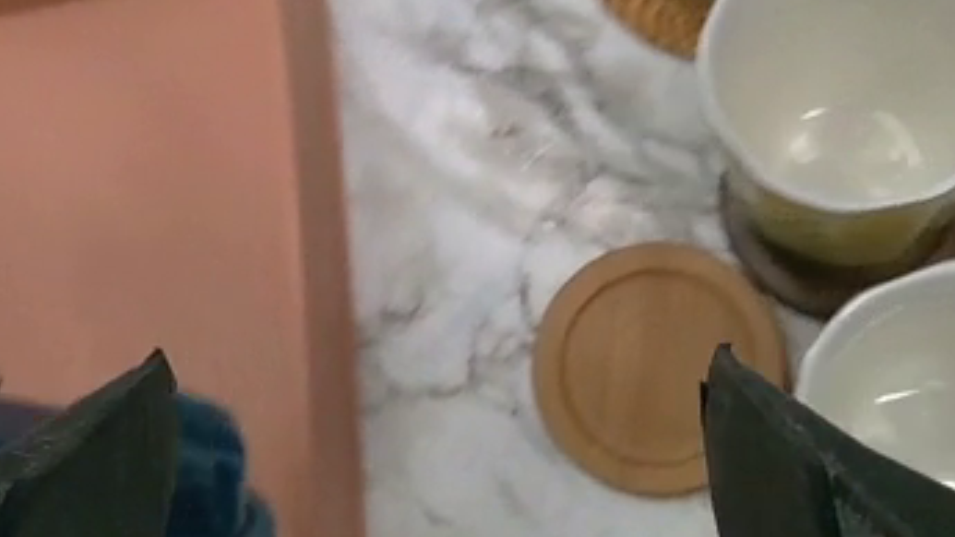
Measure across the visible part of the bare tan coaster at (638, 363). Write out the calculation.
Physical size ≈ 9.0 cm
Opposite edges: (571, 461), (733, 268)
Apparent size = √((733 - 571)² + (461 - 268)²) = 252 px
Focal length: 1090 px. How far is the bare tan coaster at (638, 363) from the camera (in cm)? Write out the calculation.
Depth = focal length · physical size / apparent size = 1090 · 9.0 / 252 = 38.9 cm
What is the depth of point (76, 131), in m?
0.47
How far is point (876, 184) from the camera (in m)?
0.30
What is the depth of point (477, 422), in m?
0.41
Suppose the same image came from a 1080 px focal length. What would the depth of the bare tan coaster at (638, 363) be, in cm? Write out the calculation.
Depth = focal length · physical size / apparent size = 1080 · 9.0 / 252 = 38.6 cm
